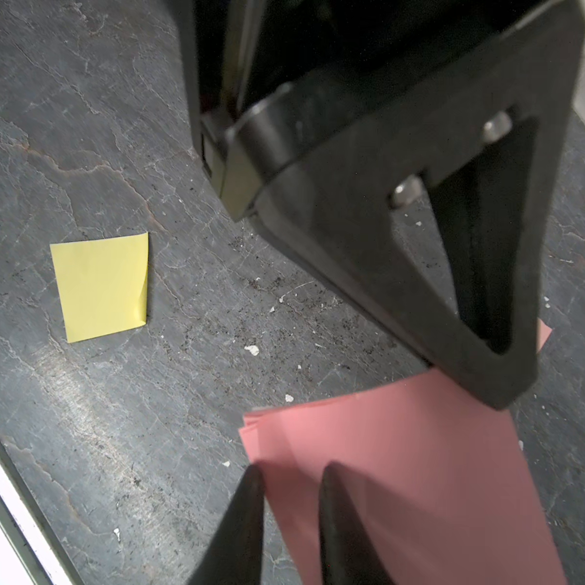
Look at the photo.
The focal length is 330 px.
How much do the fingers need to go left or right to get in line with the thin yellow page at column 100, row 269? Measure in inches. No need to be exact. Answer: left by 7 inches
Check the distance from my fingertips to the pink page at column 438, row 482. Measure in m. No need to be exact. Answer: roughly 0.04 meters
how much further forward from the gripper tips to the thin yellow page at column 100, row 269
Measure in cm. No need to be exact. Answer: roughly 19 centimeters
